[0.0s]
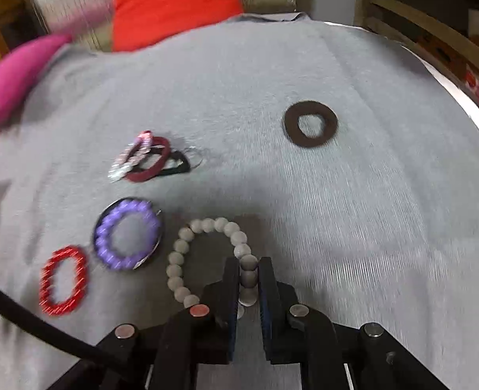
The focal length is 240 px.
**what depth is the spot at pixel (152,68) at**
Roughly 13.7 inches from the viewpoint.

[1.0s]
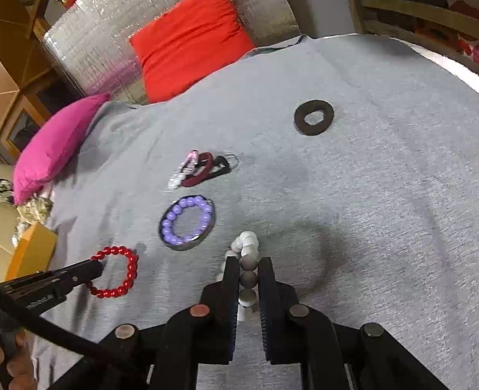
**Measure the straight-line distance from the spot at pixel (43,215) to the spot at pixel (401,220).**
I get 36.5 inches.

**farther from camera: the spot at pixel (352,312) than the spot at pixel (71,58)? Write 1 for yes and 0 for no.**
0

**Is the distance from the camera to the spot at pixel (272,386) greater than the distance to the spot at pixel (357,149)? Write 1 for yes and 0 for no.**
0

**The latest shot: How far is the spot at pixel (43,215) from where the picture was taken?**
24.8 inches from the camera.

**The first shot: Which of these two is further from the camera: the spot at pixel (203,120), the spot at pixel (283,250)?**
The spot at pixel (203,120) lies farther out.

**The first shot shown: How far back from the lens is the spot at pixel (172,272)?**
Looks like 5.5 inches.

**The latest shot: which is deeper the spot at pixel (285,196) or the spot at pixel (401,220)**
That would be the spot at pixel (285,196).

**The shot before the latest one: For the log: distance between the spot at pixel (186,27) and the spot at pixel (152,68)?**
Roughly 11.3 inches.

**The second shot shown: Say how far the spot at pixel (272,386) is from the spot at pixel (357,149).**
Just about 7.6 inches.

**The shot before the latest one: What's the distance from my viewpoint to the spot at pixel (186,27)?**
Looks like 20.6 inches.

